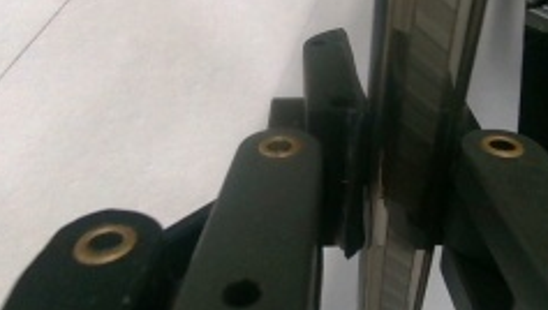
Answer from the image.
[request] Could you estimate how far the spot at pixel 396,204 is from the camera?
[reply] 3.4 inches
[request] Relative to the spot at pixel 213,239, how far back does the spot at pixel 137,72 sit?
[reply] 5.3 inches
[request] am i right that the thin case seen at 421,12 is further from camera than the spot at pixel 5,116
Answer yes or no.
[reply] no
[request] What depth would a depth sensor at the camera report for the spot at pixel 306,207?
[reply] 2.7 inches
[request] How far does the camera sit from the spot at pixel 35,128?
[reply] 7.2 inches
[request] Is the separation between the spot at pixel 271,306 and the camera under 1.3 inches? Answer yes or no.
[reply] no
